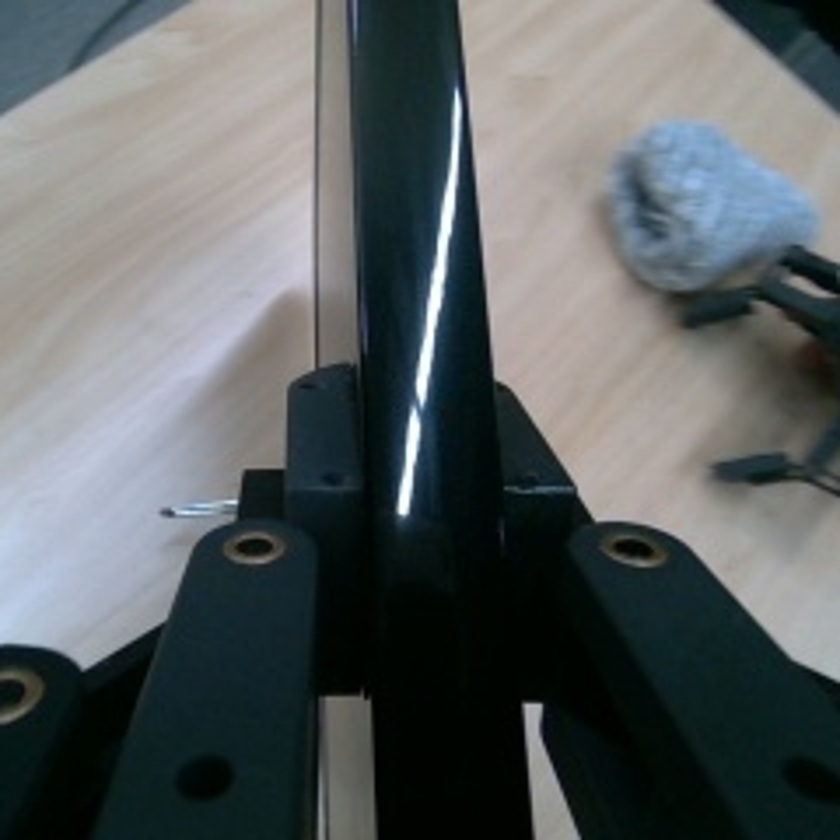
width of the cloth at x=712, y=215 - 9.7 cm.
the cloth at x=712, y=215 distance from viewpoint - 42.4 cm.
